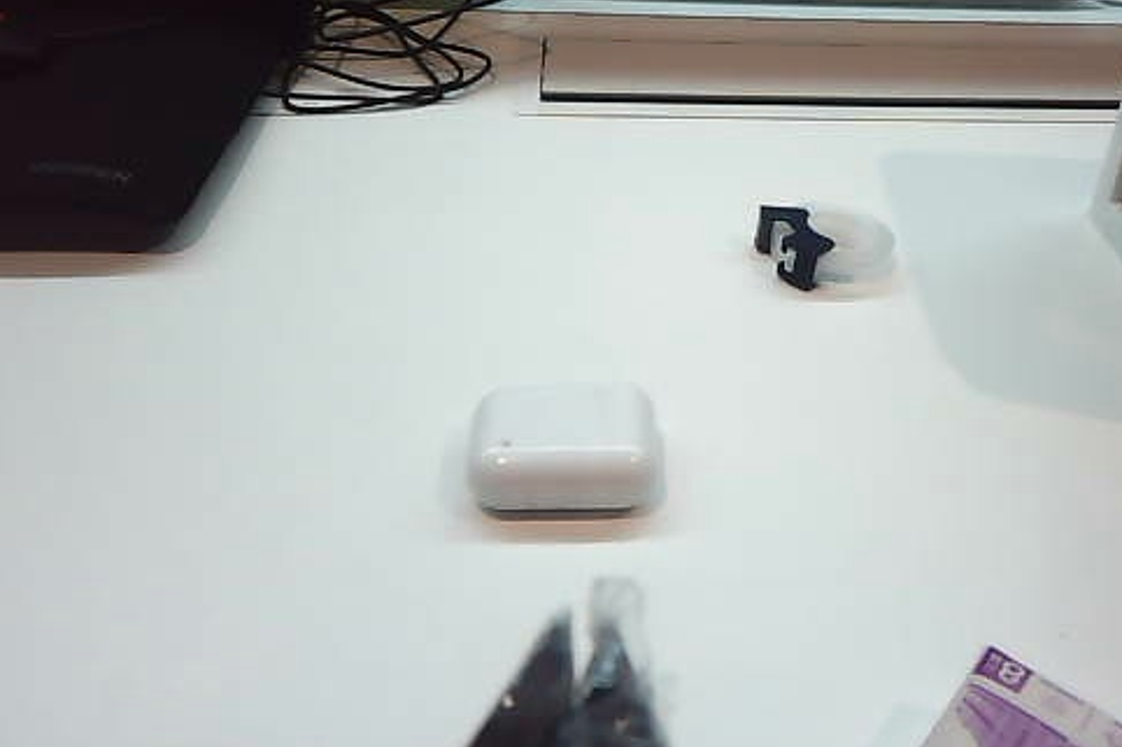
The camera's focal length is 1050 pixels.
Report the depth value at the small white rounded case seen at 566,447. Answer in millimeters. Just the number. 305
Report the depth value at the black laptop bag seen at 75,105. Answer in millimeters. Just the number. 465
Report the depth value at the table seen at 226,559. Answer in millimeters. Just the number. 285
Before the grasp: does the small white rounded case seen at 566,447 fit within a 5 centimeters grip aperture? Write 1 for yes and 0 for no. 1
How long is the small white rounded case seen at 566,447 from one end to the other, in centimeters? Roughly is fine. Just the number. 6
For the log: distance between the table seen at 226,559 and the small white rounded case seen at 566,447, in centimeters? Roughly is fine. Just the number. 9
